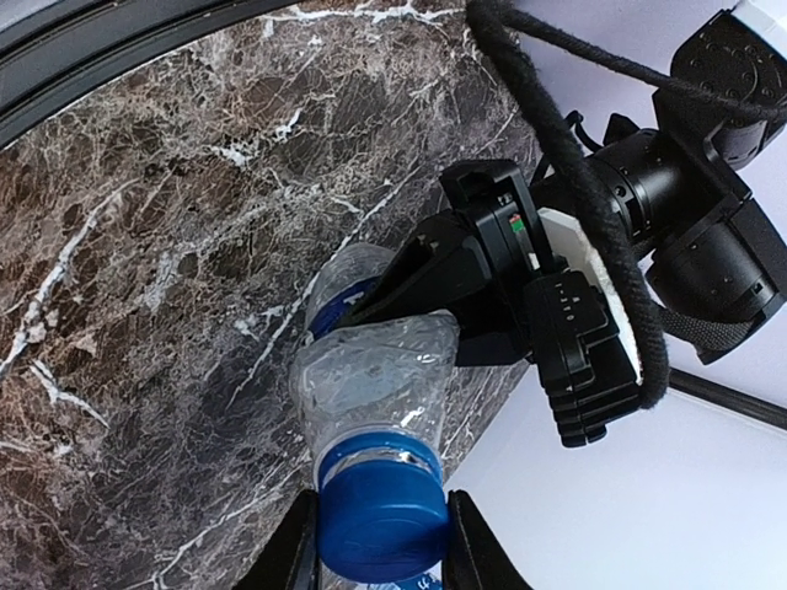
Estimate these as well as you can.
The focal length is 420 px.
Vertical direction of the blue cap at (384, 510) from the bottle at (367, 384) in the frame: down
the bottle is the destination; in depth from the camera, the blue cap at (384, 510) goes farther
